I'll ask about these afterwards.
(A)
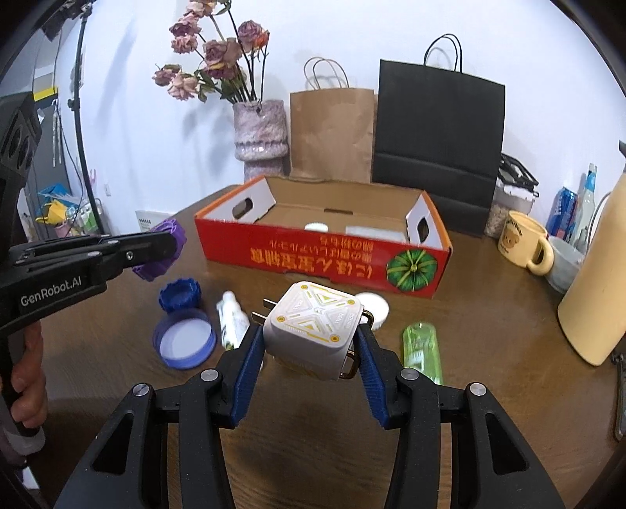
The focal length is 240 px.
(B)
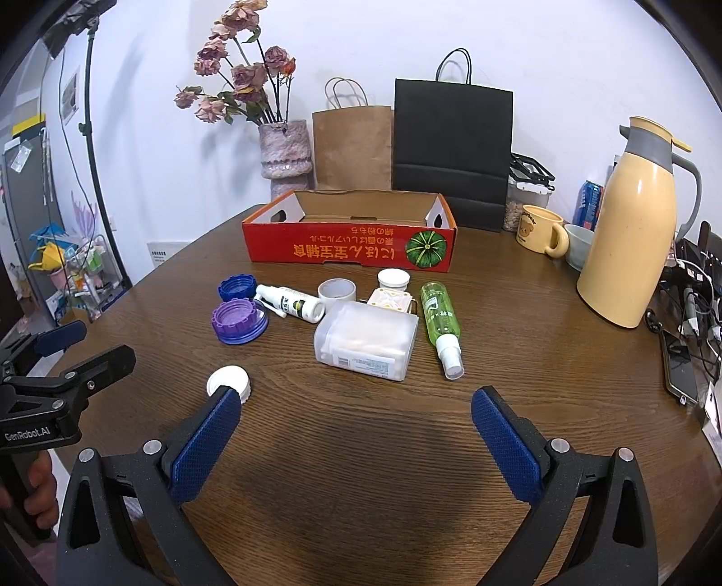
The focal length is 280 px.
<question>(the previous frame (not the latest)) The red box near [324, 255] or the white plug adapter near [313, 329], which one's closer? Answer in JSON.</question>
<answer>{"result": "white plug adapter"}</answer>
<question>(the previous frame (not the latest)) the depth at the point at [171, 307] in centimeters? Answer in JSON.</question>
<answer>{"result_cm": 22.9}</answer>
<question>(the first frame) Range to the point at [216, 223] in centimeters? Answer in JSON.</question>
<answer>{"result_cm": 28.8}</answer>
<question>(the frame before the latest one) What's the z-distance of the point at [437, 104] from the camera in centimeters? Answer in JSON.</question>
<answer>{"result_cm": 31.4}</answer>
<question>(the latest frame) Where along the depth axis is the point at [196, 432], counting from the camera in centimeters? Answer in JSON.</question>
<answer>{"result_cm": 6.9}</answer>
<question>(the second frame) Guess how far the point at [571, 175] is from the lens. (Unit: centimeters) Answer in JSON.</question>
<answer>{"result_cm": 49.1}</answer>
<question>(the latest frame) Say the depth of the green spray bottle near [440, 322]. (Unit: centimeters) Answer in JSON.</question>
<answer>{"result_cm": 26.1}</answer>
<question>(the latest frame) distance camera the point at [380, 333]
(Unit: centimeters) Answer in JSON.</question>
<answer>{"result_cm": 23.5}</answer>
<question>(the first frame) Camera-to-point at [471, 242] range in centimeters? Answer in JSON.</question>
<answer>{"result_cm": 38.5}</answer>
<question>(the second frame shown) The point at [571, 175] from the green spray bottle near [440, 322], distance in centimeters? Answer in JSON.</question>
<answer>{"result_cm": 62.8}</answer>
